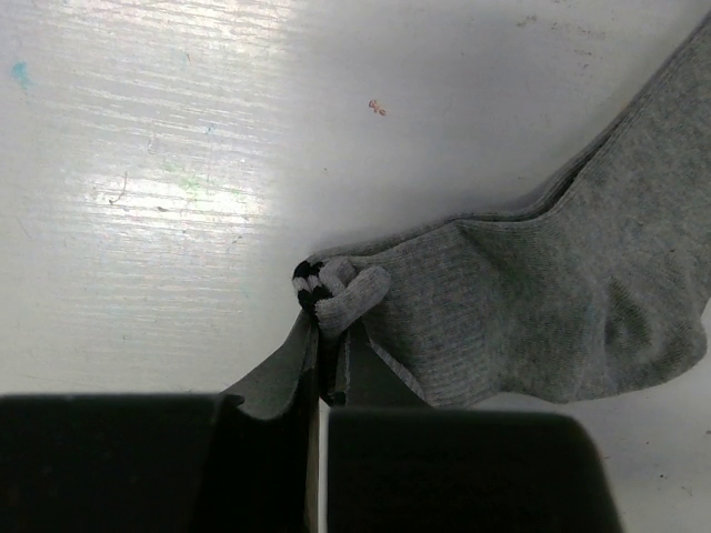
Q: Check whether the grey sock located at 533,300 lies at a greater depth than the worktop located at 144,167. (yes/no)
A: yes
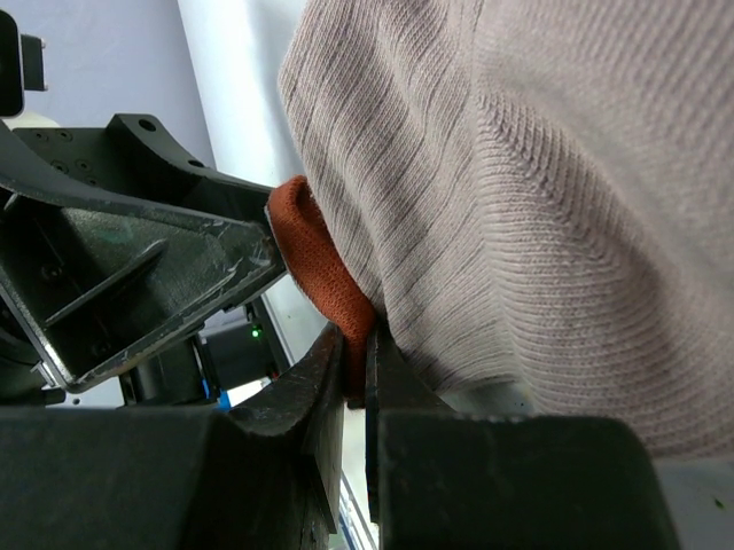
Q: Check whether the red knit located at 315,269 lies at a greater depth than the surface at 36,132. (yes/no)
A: no
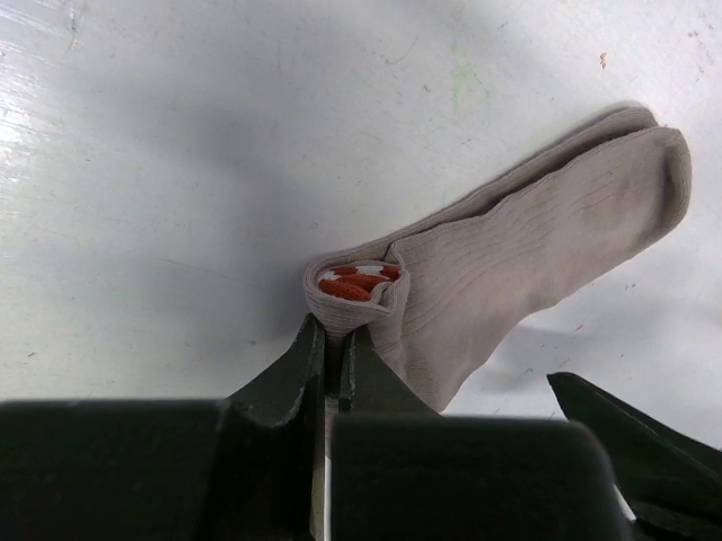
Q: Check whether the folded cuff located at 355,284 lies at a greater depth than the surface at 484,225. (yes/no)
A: no
